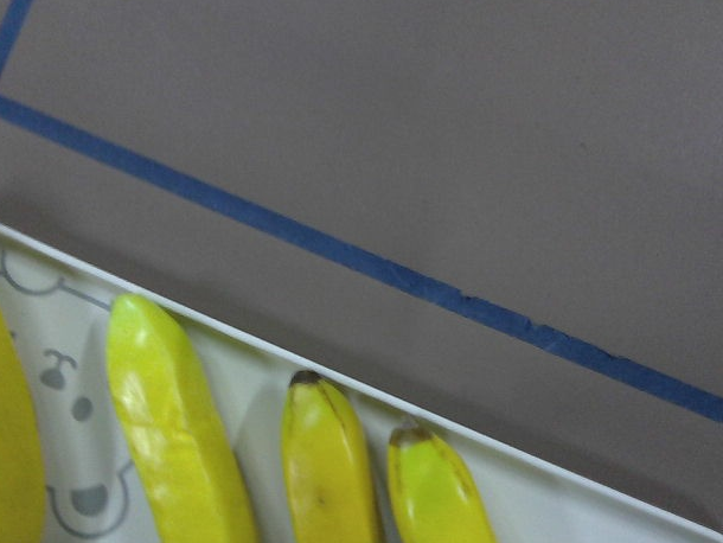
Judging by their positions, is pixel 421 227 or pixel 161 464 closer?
pixel 161 464

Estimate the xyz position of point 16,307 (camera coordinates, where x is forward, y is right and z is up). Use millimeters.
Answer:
(237, -148, -16)

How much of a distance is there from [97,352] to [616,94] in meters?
0.25

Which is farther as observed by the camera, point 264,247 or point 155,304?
point 264,247

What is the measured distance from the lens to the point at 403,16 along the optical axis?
0.803 ft

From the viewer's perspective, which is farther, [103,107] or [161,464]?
[103,107]

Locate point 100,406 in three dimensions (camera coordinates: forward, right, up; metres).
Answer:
(0.234, -0.111, -0.057)

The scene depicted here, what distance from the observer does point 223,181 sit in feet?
0.80

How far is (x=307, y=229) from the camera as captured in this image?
0.24 m

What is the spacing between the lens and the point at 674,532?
21.8 centimetres

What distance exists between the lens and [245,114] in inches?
9.71

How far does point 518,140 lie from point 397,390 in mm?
120

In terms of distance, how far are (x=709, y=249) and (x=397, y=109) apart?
0.14m

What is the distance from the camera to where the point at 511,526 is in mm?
223

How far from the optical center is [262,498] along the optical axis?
0.23 meters

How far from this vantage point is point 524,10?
0.24 meters

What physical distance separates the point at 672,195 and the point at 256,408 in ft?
0.65

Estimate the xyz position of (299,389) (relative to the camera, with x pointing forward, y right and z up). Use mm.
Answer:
(207, -23, -44)

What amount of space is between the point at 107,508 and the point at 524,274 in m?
0.20

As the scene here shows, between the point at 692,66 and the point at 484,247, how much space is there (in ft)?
0.39

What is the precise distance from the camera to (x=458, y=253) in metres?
0.24
